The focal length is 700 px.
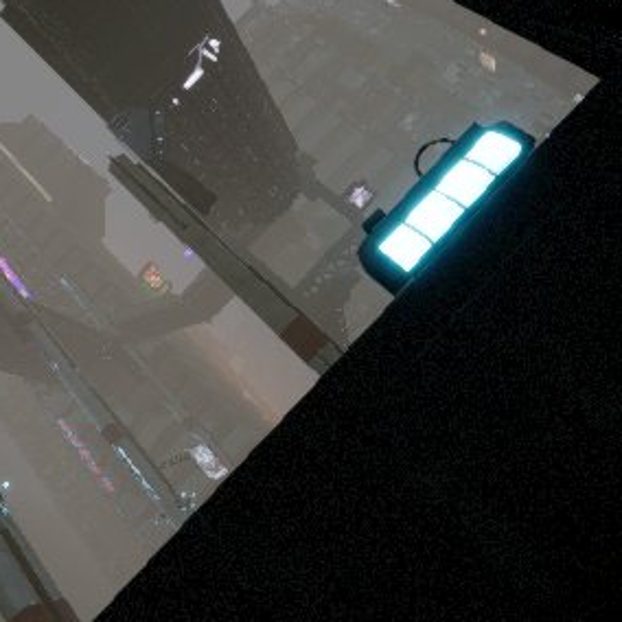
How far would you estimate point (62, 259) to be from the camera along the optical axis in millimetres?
68561

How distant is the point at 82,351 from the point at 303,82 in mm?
32413

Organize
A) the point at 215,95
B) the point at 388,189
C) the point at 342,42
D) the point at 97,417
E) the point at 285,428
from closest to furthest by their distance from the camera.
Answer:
1. the point at 285,428
2. the point at 215,95
3. the point at 97,417
4. the point at 388,189
5. the point at 342,42

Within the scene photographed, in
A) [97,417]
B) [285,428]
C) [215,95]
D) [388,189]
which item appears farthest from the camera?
[388,189]

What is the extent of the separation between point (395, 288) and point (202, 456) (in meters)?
58.9

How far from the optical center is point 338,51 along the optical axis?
213 ft

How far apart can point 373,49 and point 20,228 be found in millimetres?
39819

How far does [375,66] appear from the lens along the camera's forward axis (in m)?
66.4

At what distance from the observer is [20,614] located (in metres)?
18.3

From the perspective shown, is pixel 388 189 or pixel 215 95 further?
pixel 388 189

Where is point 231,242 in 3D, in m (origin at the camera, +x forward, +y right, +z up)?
(38.38, -4.49, 3.96)

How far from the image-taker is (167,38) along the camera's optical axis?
22070 mm

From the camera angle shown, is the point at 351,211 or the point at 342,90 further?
the point at 342,90

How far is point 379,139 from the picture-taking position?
61950 millimetres

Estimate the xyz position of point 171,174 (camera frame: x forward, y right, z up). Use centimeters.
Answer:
(2149, -441, 440)

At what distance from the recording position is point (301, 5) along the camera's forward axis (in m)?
72.3

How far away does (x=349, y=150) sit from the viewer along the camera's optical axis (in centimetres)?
6144

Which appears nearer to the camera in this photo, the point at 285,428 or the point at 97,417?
the point at 285,428

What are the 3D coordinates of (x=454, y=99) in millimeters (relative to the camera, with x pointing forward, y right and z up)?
(63585, 12565, 19178)

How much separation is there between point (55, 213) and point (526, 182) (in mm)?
76404

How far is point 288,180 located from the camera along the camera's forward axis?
32.1 m

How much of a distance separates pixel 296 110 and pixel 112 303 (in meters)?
25.1

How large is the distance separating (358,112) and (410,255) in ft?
210
